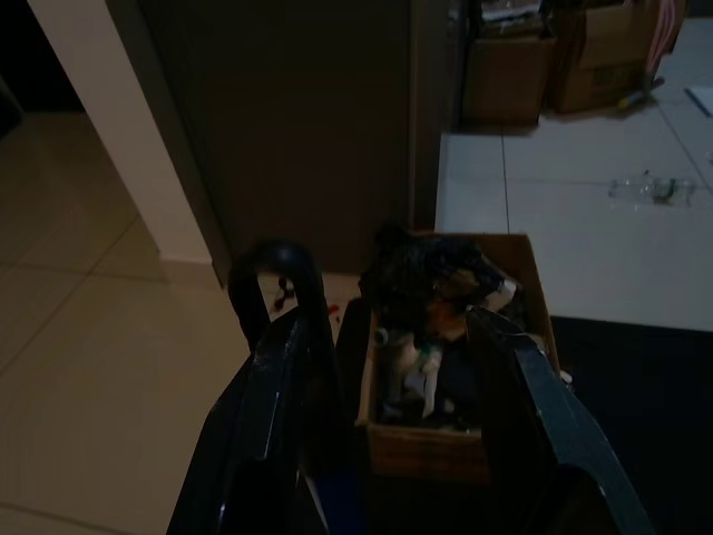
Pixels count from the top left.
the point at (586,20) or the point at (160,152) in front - The point at (160,152).
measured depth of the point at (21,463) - 0.852 m.
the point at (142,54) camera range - 0.777 m.
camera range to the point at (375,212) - 0.951 m.
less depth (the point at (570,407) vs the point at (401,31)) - The point at (570,407).
